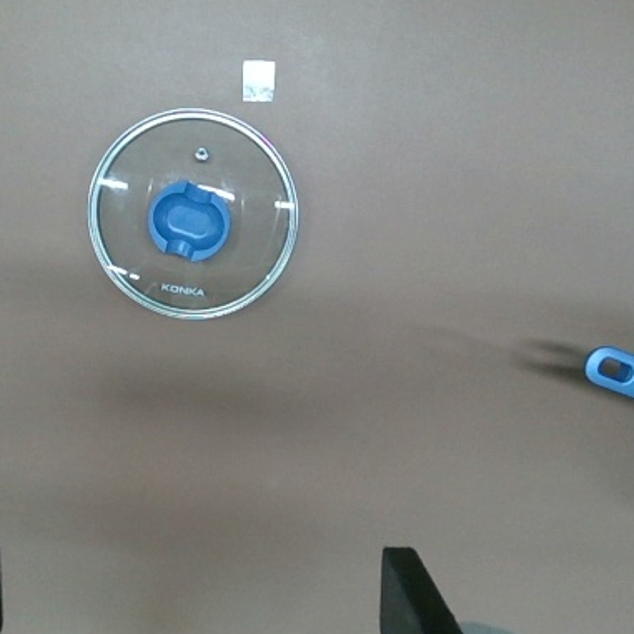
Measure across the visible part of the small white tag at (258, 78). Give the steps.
Physical span ≈ 3.2 cm
Edges: (258, 60), (258, 102)
Span in the image = 102 − 60 = 42 px
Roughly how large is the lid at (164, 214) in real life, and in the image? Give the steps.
Physical span ≈ 16.9 cm
Edges: (89, 214), (297, 214)
Span in the image = 297 − 89 = 208 px
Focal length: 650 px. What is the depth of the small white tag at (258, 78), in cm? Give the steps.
Depth = focal length × physical span / span in the image = 650 × 3.2 / 42 = 49.5 cm
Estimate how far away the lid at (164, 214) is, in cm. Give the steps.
Depth = focal length × physical span / span in the image = 650 × 16.9 / 208 = 52.8 cm
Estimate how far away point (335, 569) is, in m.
0.608
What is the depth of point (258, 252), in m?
0.536
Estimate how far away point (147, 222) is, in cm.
52.9
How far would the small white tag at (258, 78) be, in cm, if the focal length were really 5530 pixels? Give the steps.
Depth = focal length × physical span / span in the image = 5530 × 3.2 / 42 = 421.3 cm
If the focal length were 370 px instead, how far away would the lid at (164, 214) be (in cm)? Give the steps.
Depth = focal length × physical span / span in the image = 370 × 16.9 / 208 = 30.1 cm
